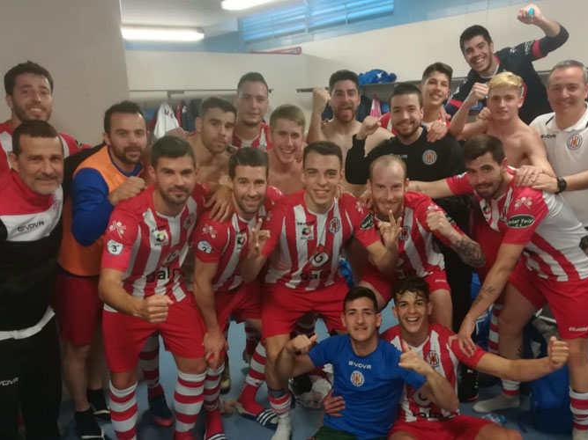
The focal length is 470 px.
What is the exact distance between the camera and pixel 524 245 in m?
2.33

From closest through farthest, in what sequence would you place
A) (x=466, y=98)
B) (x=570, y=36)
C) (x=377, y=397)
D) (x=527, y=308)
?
(x=377, y=397) → (x=527, y=308) → (x=466, y=98) → (x=570, y=36)

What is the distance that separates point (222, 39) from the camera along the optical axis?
9.86 m

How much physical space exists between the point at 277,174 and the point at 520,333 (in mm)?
1643

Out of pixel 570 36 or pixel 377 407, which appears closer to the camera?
pixel 377 407

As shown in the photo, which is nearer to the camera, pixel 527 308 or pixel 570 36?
pixel 527 308

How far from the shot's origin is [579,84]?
2548 millimetres

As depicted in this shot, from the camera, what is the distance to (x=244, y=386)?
9.10 ft

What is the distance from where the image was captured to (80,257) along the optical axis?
242 cm

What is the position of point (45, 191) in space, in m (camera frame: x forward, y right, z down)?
(2.09, -1.11, -0.13)

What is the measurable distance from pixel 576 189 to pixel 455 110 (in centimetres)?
123

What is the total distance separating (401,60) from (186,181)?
4.16 metres

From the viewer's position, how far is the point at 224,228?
2343 mm

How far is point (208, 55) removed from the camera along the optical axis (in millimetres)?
6334

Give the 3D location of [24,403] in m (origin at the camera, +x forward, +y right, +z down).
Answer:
(2.45, -1.41, 0.96)

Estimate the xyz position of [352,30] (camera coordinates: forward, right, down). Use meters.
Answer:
(6.39, 0.78, -2.55)

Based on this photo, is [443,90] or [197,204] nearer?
[197,204]

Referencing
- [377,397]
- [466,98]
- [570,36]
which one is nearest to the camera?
[377,397]

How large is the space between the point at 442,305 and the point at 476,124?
1.11m

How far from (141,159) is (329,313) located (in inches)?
51.7

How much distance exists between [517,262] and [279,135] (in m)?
1.49

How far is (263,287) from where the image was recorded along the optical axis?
2721 millimetres

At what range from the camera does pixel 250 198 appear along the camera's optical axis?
2356 mm
